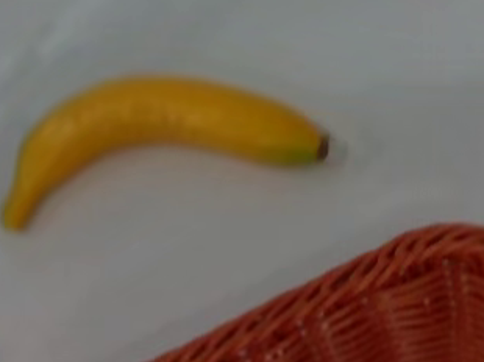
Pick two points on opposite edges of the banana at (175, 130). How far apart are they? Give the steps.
Actual size ≈ 15.4 cm
Edge pixels: (16, 165), (289, 106)
Size in the image = √((289 - 16)² + (165 - 106)²) = 279 px
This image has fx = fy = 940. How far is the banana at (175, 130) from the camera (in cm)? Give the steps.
Distance = focal length · actual size / size in the image = 940 · 15.4 / 279 = 51.9 cm
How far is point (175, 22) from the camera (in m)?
0.58
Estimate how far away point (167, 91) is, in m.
0.50
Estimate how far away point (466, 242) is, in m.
0.34
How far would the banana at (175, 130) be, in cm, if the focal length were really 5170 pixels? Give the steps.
Distance = focal length · actual size / size in the image = 5170 · 15.4 / 279 = 285.4 cm
